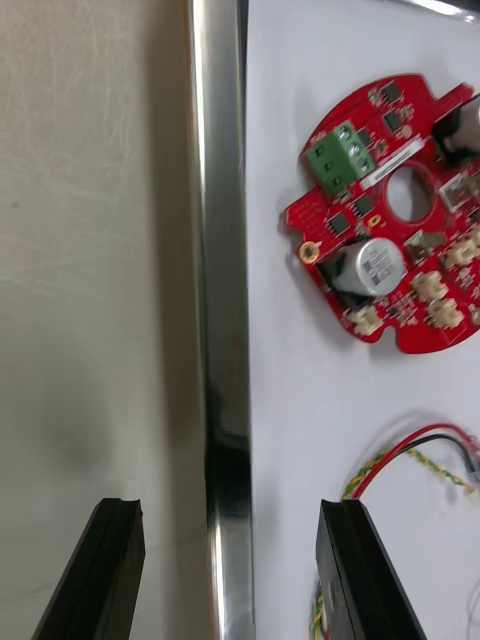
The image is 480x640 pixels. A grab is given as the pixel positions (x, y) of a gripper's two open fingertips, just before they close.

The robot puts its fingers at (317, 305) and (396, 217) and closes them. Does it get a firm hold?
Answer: Yes

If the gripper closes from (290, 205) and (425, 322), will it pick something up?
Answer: Yes

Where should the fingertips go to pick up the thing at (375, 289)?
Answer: [[363, 206], [363, 334]]

